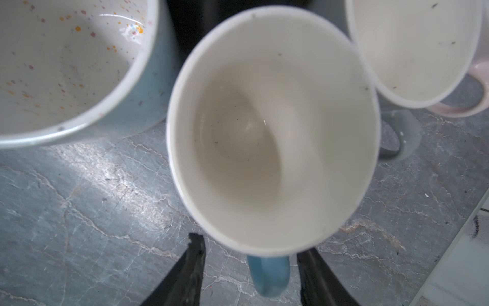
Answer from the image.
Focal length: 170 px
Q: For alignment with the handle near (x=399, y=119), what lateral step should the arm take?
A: 3.3 inches to the right
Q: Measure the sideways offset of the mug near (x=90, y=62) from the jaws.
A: 4.4 inches to the left
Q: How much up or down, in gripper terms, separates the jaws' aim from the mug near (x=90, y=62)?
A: 3.3 inches up
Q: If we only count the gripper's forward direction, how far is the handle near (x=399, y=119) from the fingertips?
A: 1.2 inches
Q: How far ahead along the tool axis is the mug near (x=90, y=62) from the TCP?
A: 2.9 inches
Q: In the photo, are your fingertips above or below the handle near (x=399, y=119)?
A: below
